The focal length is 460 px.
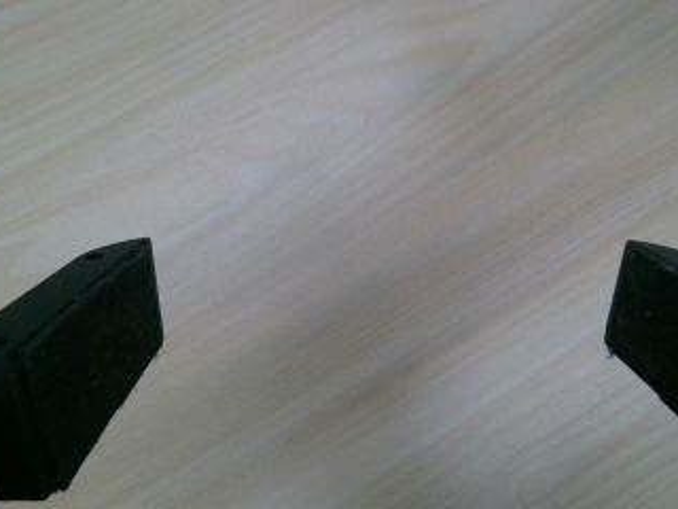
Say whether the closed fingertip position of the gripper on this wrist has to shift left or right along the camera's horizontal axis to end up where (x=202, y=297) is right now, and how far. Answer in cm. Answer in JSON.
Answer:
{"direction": "left", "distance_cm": 6.8}

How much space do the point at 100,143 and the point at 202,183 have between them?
49mm

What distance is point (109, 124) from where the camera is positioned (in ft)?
0.666

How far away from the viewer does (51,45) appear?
0.212 metres

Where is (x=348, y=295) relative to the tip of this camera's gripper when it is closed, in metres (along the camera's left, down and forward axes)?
(0.009, 0.015, 0.074)

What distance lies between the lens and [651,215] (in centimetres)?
18.6

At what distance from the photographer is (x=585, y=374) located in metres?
0.176

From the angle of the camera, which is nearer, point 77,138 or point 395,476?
point 395,476

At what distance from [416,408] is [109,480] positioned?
12.0 cm

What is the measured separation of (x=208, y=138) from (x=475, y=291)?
0.130 meters

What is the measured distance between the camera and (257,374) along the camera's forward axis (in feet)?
0.592

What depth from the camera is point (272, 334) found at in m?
0.183

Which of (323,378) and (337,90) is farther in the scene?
(337,90)

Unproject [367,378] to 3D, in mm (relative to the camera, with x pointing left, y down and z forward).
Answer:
(-11, 48, 179)

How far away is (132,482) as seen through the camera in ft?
0.574

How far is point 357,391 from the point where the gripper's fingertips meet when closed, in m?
0.084

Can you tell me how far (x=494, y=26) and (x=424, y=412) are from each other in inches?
6.72

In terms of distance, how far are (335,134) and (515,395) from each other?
5.07 inches

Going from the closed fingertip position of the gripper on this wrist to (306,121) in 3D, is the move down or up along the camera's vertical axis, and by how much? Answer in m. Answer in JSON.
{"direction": "up", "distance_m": 0.059}

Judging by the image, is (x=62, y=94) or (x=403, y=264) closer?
(x=403, y=264)

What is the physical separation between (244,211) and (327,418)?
0.295ft

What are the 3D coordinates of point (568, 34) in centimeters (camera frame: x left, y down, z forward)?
(-10.4, -9.9, 20.3)

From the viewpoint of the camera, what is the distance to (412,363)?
0.587 feet

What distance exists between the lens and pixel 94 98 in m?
0.206

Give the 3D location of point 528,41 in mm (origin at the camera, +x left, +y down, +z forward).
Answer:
(-85, -96, 203)
